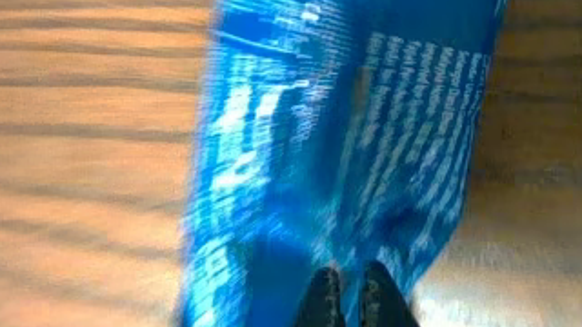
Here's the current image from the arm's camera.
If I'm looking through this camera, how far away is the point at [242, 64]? The point at [242, 64] sits about 13.2 centimeters away.
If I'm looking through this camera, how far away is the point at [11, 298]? The point at [11, 298] sits about 15.8 centimeters away.
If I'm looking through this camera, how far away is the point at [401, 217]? The point at [401, 217] sits about 12.6 centimeters away.
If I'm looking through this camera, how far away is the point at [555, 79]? The point at [555, 79] sits about 11.5 centimeters away.
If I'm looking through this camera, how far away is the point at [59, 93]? The point at [59, 93] sits about 14.8 centimeters away.
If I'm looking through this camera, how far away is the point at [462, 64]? The point at [462, 64] sits about 12.0 centimeters away.
